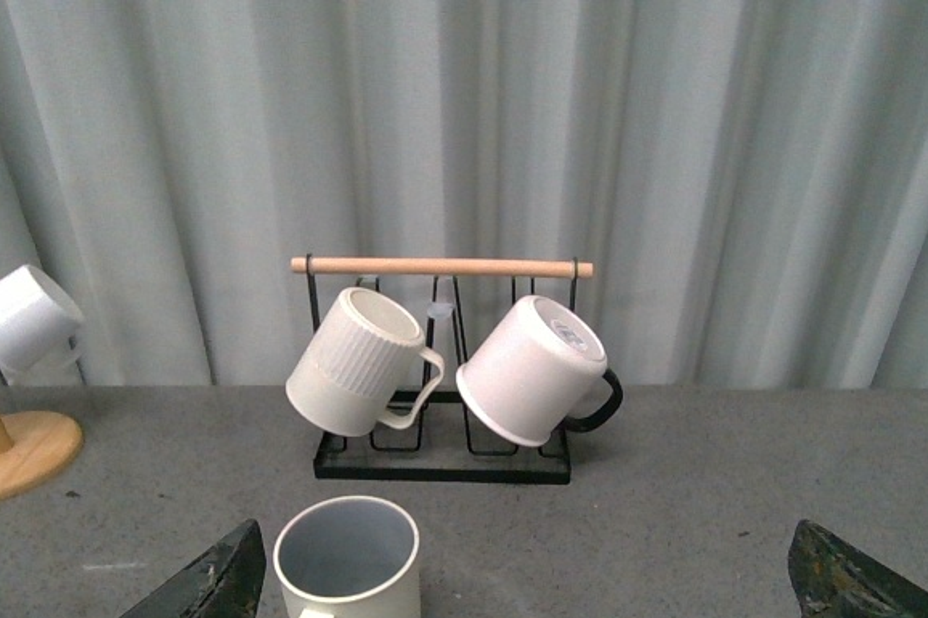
To aim straight at the cup, how far up or down in the gripper's frame should the gripper travel, in m?

down by 0.190

Does the cup appear on the left or right relative to the tool tip?

left

Would the hand remain short of the cup following a 0.1 m forward move along its axis? Answer yes or no.

Yes

